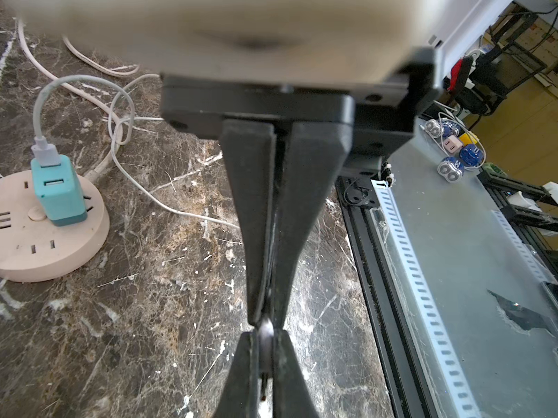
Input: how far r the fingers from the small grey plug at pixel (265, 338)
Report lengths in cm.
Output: 0.4 cm.
